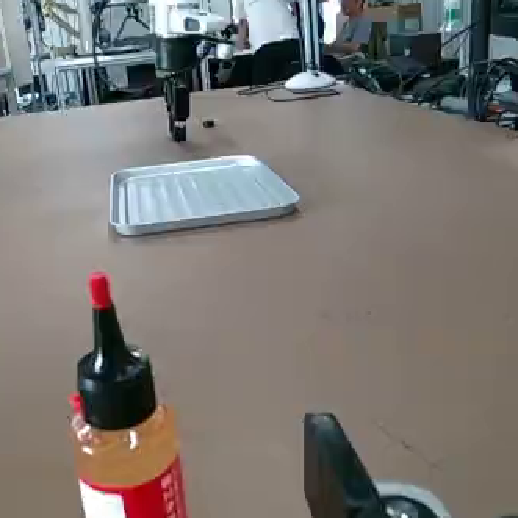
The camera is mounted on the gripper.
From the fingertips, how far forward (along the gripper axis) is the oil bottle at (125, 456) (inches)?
around 0.6in
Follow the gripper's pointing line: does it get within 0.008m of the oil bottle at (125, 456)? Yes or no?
no
